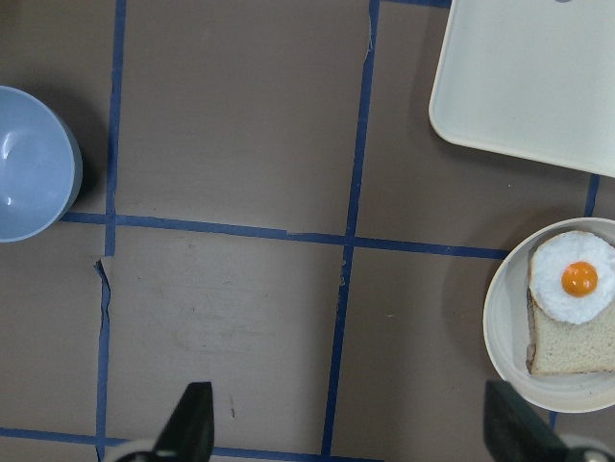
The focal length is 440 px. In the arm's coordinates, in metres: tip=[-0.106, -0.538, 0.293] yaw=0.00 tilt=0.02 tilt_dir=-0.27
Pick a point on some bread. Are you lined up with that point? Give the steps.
Bread: pixel (562, 346)
Where the gripper would land: (318, 257)
Gap right in the image ≈ 0.247 m
Gap up in the image ≈ -0.091 m
Image right, in the arm's axes = (cos(yaw), sin(yaw)) = (cos(0.00), sin(0.00)) = (1.000, 0.000)
Image up, in the arm's axes = (-sin(yaw), cos(yaw)) = (0.000, 1.000)
Move = gap right × image right + gap up × image up = 0.247 × (1.000, 0.000) + (-0.091) × (0.000, 1.000) = (0.247, -0.091) m
Target = tip + move = (-0.106, -0.538) + (0.247, -0.091) = (0.141, -0.629) m
Length of the move = √(0.247² + (-0.091)²) = 0.263 m
Lined up (within 0.02 m)? 0.263 ≥ 0.02, so no
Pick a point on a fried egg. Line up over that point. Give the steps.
Fried egg: pixel (573, 265)
Where the gripper would land: (318, 257)
Gap right in the image ≈ 0.246 m
Gap up in the image ≈ -0.005 m
Image right, in the arm's axes = (cos(yaw), sin(yaw)) = (cos(0.00), sin(0.00)) = (1.000, 0.000)
Image up, in the arm's axes = (-sin(yaw), cos(yaw)) = (0.000, 1.000)
Move = gap right × image right + gap up × image up = 0.246 × (1.000, 0.000) + (-0.005) × (0.000, 1.000) = (0.246, -0.005) m
Target = tip + move = (-0.106, -0.538) + (0.246, -0.005) = (0.140, -0.543) m
Length of the move = √(0.246² + (-0.005)²) = 0.246 m
Lined up to begin with (within 0.02 m)? 0.246 ≥ 0.02, so no
